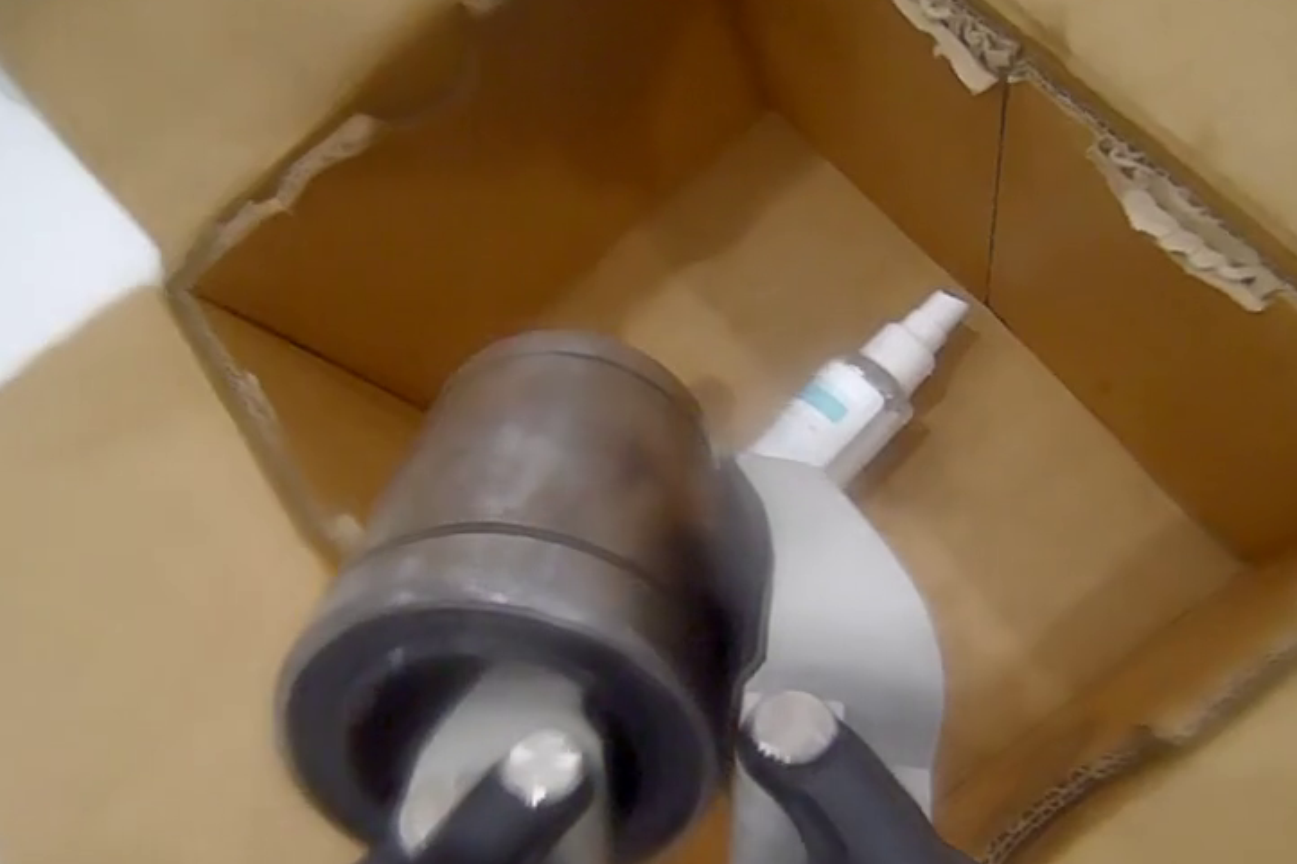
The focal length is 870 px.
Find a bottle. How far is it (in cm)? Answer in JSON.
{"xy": [850, 408], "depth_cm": 33.6}
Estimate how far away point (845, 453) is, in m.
0.335
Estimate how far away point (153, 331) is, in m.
0.283
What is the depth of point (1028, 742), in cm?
32.2
